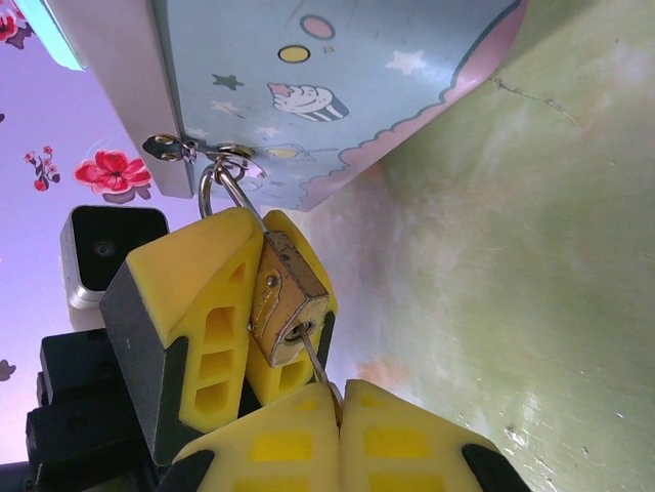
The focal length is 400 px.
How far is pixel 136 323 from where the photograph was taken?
0.359ft

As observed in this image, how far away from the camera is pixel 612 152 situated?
0.263 ft

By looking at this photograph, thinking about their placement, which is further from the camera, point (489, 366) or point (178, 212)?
point (178, 212)

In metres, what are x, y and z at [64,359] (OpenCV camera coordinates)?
(-0.092, 0.039, 0.137)

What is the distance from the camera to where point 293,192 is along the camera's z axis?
6.76 inches

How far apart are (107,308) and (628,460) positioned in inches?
5.71

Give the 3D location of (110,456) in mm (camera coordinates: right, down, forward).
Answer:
(-70, 66, 125)

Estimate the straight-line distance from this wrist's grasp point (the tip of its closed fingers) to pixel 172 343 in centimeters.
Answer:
4.3

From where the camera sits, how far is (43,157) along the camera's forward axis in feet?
2.024

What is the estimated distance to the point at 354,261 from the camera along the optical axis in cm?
23.4

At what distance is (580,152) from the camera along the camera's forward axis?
0.087 metres

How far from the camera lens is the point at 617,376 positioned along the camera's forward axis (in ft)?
0.274

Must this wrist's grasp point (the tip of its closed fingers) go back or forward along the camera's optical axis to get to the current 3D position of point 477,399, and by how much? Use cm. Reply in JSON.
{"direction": "forward", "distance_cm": 3.9}

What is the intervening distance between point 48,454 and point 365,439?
10.4 cm

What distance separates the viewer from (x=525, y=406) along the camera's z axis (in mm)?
110

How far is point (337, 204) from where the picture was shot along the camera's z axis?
25.7cm

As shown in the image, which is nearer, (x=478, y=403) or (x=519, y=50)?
(x=519, y=50)

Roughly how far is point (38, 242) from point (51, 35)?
454mm

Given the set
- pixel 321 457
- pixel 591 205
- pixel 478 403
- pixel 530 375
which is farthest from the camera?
pixel 478 403

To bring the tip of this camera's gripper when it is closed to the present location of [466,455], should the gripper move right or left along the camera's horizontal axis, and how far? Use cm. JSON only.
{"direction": "right", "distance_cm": 1.9}

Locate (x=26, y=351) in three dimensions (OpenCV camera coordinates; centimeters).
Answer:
(-46.7, 16.0, 60.5)

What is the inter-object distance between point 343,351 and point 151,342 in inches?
7.35

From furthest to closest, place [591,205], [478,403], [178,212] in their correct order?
[178,212]
[478,403]
[591,205]

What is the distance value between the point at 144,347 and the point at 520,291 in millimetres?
103

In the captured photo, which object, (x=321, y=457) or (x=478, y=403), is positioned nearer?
(x=321, y=457)

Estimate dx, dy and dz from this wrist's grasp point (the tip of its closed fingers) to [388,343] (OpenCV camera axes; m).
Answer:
(0.027, 0.012, 0.106)

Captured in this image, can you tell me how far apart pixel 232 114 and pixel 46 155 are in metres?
0.673
